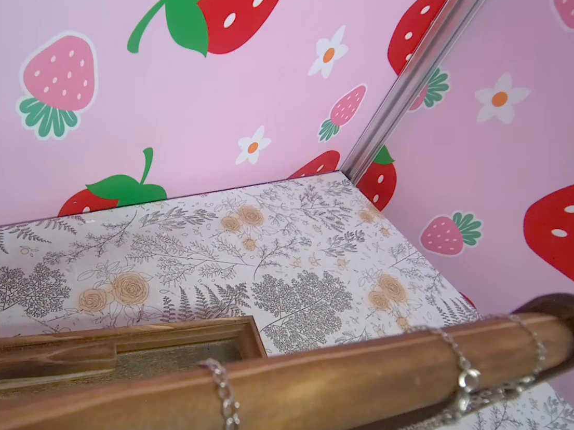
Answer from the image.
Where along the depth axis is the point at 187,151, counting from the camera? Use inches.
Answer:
Depth: 17.3 inches.
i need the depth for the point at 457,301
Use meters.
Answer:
It's roughly 0.557 meters from the lens.
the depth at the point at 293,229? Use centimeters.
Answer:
Maybe 50.1 centimeters.
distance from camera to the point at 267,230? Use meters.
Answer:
Close to 0.475 meters.
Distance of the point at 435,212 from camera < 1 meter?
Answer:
Yes
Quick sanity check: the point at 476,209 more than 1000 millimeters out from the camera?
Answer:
No
